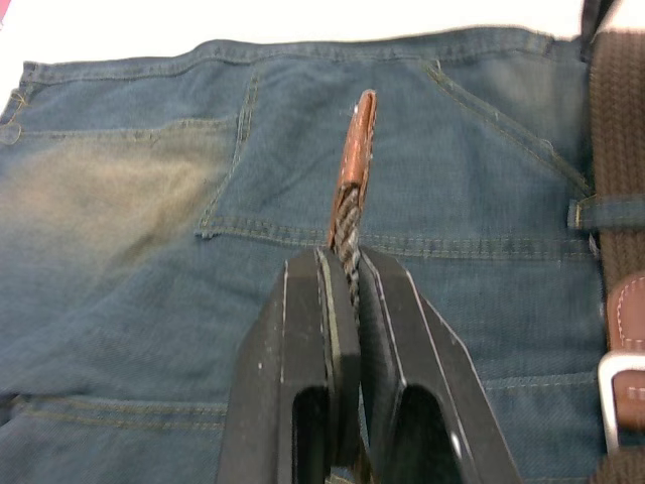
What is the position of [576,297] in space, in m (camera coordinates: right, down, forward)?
(0.120, 0.027, 0.186)

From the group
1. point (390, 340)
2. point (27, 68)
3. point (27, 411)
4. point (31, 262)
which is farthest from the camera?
point (27, 68)

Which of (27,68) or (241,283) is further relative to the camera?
(27,68)

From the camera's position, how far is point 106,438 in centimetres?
19.0

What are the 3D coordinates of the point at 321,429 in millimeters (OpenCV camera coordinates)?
(0, 28, 60)

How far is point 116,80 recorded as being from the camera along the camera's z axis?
34.8cm

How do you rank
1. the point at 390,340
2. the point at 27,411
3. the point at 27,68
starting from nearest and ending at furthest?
the point at 390,340 → the point at 27,411 → the point at 27,68

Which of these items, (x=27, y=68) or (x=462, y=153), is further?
(x=27, y=68)

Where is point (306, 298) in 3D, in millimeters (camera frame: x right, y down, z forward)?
(-3, 10, 70)

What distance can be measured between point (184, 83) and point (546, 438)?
34.3 cm

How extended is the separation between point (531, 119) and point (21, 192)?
380 mm

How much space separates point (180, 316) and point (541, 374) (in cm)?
18.4

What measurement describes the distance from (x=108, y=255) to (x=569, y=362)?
0.894 feet

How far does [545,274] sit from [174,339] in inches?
7.72

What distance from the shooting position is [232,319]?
0.217m

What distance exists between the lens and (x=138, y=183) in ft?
0.980

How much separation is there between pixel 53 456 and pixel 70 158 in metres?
0.232

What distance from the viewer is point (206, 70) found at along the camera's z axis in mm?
330

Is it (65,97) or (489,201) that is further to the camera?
(65,97)

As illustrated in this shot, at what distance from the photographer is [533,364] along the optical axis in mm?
174

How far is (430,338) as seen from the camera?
6.5 centimetres

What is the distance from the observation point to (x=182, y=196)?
0.283 meters

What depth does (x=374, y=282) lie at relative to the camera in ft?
0.244
